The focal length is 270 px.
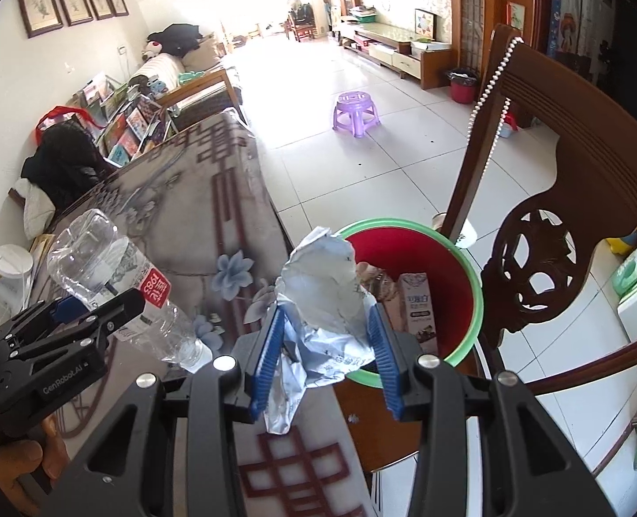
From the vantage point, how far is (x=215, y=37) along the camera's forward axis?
7.499 feet

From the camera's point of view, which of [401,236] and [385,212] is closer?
[401,236]

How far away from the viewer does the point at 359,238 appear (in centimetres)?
40.9

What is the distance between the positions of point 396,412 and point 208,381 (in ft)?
0.18

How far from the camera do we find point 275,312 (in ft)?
0.37

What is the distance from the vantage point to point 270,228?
1.159ft

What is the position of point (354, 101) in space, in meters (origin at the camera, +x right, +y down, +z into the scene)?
(0.219, -0.979, 1.484)

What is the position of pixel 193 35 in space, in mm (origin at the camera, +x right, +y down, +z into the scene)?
(-1523, -2601, 2120)

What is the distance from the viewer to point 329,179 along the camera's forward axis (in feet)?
4.72

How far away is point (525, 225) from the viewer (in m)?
0.29

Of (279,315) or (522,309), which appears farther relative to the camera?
(522,309)

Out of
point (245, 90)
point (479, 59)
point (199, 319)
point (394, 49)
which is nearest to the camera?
point (199, 319)

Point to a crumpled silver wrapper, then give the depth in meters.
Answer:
[325, 301], 0.110 meters

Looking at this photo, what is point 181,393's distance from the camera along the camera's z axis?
2.62 inches

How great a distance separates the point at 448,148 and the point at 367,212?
72.7 cm

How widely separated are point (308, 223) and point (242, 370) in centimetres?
124.1

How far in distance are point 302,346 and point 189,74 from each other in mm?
2837

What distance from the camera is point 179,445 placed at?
0.684ft

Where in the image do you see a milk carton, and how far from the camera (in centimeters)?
(417,310), 41.9 centimeters

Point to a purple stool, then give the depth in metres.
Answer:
(356, 112), 1.519 metres
